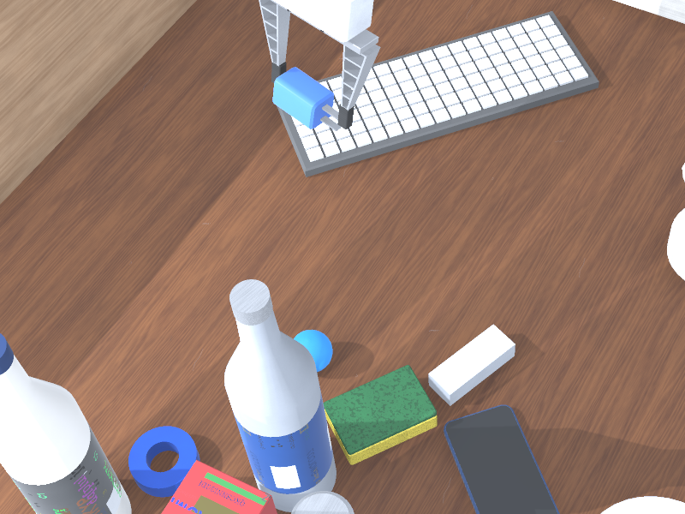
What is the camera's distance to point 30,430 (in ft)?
3.005

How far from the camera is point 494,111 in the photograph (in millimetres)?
1344

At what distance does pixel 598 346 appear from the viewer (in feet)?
3.826

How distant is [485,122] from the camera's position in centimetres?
135.1

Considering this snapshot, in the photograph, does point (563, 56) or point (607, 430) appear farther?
point (563, 56)

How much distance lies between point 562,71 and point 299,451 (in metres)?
0.608

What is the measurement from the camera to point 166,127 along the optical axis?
1.391m

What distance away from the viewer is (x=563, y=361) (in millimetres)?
1160

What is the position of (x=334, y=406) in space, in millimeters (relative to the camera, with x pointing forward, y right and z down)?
(1119, -8, 142)

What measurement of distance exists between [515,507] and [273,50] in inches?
18.21

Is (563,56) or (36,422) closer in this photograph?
(36,422)

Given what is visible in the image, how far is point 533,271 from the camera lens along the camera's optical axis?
122.6 centimetres

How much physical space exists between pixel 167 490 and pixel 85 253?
1.038 ft

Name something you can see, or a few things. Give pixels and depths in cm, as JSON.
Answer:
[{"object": "block", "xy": [471, 364], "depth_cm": 114.1}, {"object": "keyboard", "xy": [447, 92], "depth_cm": 136.4}, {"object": "sponge", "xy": [380, 414], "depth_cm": 111.0}]

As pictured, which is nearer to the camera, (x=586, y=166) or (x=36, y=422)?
(x=36, y=422)

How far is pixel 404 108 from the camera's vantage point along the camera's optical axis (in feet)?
4.442

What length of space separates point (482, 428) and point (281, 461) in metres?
0.216

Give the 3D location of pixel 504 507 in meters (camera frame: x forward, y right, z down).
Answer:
(1.066, 0.147, 0.227)
